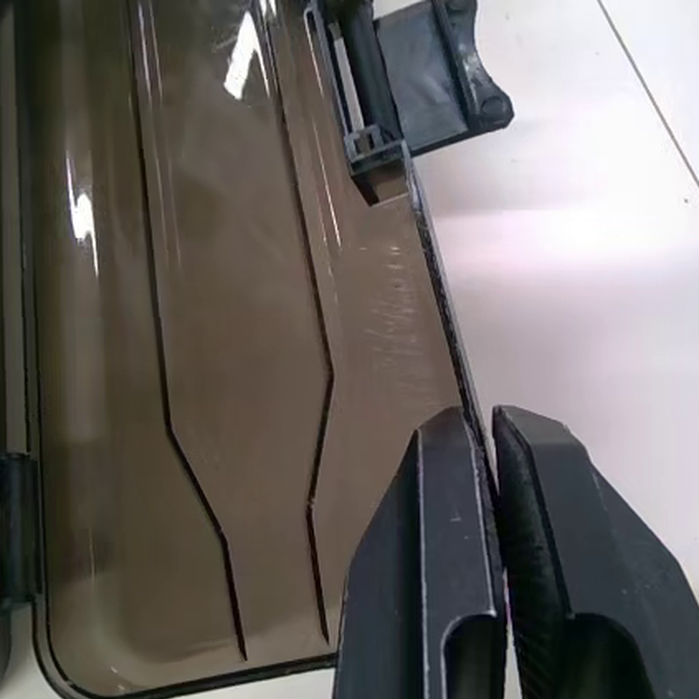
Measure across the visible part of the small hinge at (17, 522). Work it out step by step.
True size ≈ 3.1 cm
Opposite edges: (16, 453), (19, 603)
Apparent size = √((19 - 16)² + (603 - 453)²) = 150 px
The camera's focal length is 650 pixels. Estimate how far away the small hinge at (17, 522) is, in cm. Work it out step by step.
Depth = focal length × true size / apparent size = 650 × 3.1 / 150 = 13.4 cm
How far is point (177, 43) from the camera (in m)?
0.16
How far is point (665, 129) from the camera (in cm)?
24.9
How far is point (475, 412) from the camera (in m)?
0.10
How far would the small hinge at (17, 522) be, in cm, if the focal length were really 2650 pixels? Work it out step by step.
Depth = focal length × true size / apparent size = 2650 × 3.1 / 150 = 54.8 cm
